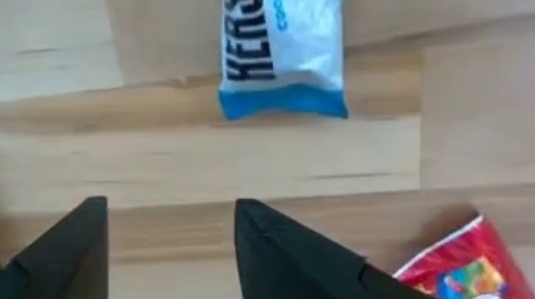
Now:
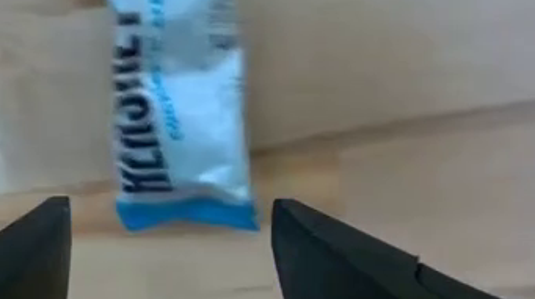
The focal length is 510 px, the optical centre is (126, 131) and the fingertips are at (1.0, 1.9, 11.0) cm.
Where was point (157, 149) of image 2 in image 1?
[265, 39]
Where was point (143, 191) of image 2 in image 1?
[247, 79]
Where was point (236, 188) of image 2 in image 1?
[332, 76]
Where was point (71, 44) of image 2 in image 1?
out of view
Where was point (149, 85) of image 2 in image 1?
out of view
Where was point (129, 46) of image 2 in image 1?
out of view
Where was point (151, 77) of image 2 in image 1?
out of view
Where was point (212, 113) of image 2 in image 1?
[315, 8]
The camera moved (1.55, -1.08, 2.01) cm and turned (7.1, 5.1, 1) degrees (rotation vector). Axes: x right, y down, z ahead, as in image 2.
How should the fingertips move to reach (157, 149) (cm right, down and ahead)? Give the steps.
Match in image 1: (265, 39)
Lens distortion: small
Corrected for the turn = (265, 39) rotated by (-7.1, -5.1, -1) degrees = (215, 102)
Shift in x = 215 − 157 = 58 px
Pixels from centre = 215 − 126 = 89 px
Depth = (focal length × move right − pixels from centre × move ahead) ÷ shift = (510 × 1.55 − 89 × 2.01) ÷ 58 = (790.5 − 178.89) ÷ 58 = 611.61 ÷ 58 = 10.5 cm
Right of the camera = (x − centre x) × depth ÷ focal length = (157 − 126) × 10.5 ÷ 510 = 0.6 cm
Down from the camera = (y − centre y) × depth ÷ focal length = (149 − 131) × 10.5 ÷ 510 = 0.4 cm
From the fingertips = (right, down, depth) − fingertips = (0.6, 0.4, 10.5) − (1.0, 1.9, 11.0) = (-0.4, -1.5, -0.5) cm
Between the fingers? maybe
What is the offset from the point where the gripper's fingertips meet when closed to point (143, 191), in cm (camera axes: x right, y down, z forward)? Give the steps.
Match in image 1: (247, 79)
Lens distortion: small
Corrected for the turn = (247, 79) rotated by (-7.1, -5.1, -1) degrees = (199, 141)
Shift in x = 199 − 143 = 56 px
Pixels from centre = 199 − 126 = 73 px
Depth = (focal length × move right − pixels from centre × move ahead) ÷ shift = (510 × 1.55 − 73 × 2.01) ÷ 56 = (790.5 − 146.73) ÷ 56 = 643.77 ÷ 56 = 11.5 cm
Right of the camera = (x − centre x) × depth ÷ focal length = (143 − 126) × 11.5 ÷ 510 = 0.4 cm
Down from the camera = (y − centre y) × depth ÷ focal length = (191 − 131) × 11.5 ÷ 510 = 1.4 cm
From the fingertips = (right, down, depth) − fingertips = (0.4, 1.4, 11.5) − (1.0, 1.9, 11.0) = (-0.6, -0.5, 0.5) cm
Between the fingers? maybe
